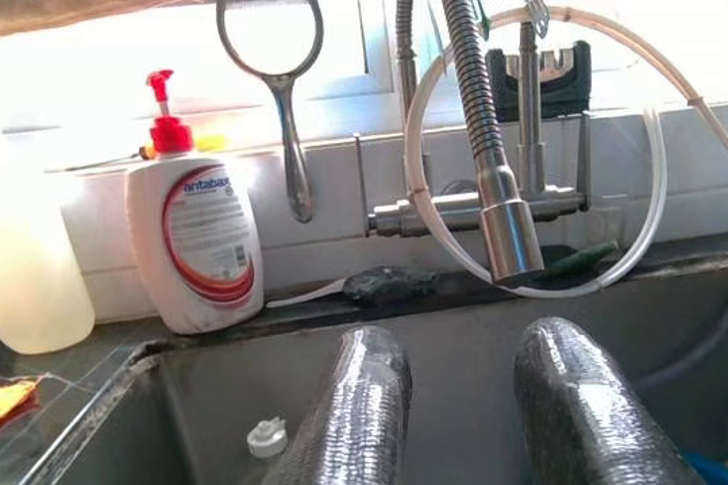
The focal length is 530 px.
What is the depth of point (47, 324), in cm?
39.6
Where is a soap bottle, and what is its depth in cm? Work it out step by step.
Position in the image: (195, 237)
Endpoints: (153, 74), (217, 328)
Size in the image = sqrt((217 - 153)^2 + (328 - 74)^2) = 262 px
Real size ≈ 18.3 cm
Distance = focal length * real size / size in the image = 530 * 18.3 / 262 = 37.0 cm
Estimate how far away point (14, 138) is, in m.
0.434
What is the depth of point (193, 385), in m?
0.405
